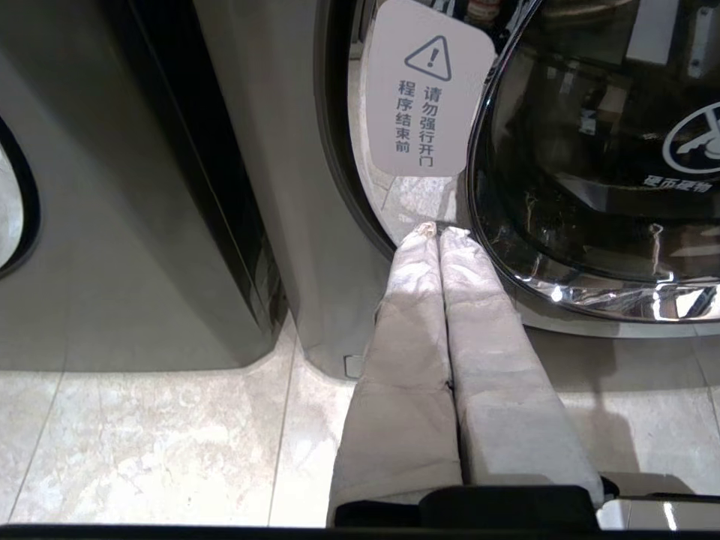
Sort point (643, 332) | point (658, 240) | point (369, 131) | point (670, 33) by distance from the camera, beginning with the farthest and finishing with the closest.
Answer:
point (643, 332) → point (658, 240) → point (369, 131) → point (670, 33)

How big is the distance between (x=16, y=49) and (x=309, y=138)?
0.14 m

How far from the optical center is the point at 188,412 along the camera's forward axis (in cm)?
73.8

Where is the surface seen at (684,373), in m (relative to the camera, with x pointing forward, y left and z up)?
(0.635, -0.443, -0.141)

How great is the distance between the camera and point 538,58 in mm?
213

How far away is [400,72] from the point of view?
21.5 cm

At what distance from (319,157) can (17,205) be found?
0.22m

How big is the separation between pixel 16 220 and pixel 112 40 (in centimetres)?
17.5

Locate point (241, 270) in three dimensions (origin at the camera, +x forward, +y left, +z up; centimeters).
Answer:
(54.3, 12.7, 0.0)

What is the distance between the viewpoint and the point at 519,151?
0.904 feet

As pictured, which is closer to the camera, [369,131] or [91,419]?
[369,131]

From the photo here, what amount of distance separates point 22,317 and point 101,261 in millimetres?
186

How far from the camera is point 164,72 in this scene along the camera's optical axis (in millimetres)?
304

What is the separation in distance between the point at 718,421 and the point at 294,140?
81.3 centimetres

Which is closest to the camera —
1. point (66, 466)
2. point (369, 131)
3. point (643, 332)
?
point (369, 131)

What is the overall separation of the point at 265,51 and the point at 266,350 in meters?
0.59

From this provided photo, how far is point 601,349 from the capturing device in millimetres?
538

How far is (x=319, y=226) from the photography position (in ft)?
1.14

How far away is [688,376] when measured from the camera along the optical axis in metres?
0.65

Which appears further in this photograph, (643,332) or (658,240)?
(643,332)

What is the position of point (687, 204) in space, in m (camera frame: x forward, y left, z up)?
(0.304, -0.214, 0.043)

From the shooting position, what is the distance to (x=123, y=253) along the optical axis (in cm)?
41.6

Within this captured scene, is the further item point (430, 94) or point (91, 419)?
point (91, 419)
